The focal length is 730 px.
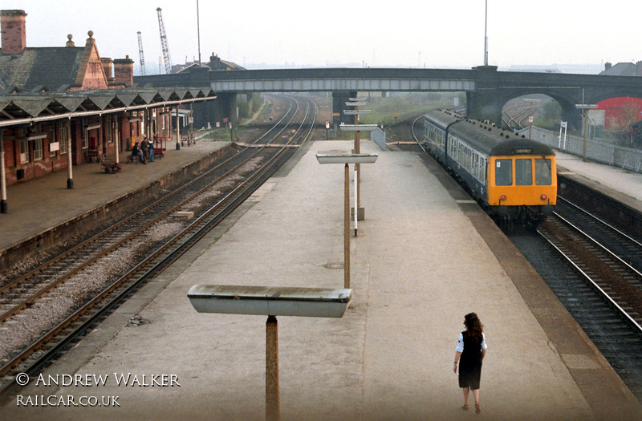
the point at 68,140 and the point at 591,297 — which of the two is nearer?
the point at 591,297

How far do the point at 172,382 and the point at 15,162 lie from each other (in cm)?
1948

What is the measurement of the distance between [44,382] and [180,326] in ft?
9.01

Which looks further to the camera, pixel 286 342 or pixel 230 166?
pixel 230 166

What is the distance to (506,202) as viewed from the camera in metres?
21.6

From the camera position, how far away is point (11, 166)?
26188 mm

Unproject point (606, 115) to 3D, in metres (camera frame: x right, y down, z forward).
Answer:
(27.10, -9.00, 69.50)

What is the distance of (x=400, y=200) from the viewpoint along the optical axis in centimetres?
2620

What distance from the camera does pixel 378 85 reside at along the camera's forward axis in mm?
70500

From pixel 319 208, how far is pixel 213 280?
9.86 metres

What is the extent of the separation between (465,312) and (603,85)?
60.7m

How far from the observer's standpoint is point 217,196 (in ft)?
96.4

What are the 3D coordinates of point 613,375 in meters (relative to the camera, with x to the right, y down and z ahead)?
(4.00, 2.26, 10.02)

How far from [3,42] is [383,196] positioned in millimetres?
27297

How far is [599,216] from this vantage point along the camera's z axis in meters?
26.4

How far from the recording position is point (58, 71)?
4200 cm

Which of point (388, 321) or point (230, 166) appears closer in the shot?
point (388, 321)

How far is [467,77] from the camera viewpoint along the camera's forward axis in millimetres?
68562

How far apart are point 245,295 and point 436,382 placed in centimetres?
438

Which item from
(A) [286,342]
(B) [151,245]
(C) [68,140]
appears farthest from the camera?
(C) [68,140]

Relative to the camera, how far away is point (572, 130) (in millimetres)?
67562

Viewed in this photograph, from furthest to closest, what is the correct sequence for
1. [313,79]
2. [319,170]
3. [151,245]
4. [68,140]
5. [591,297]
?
[313,79] → [319,170] → [68,140] → [151,245] → [591,297]

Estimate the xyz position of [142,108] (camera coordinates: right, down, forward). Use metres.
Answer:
(-8.27, -4.72, 33.88)
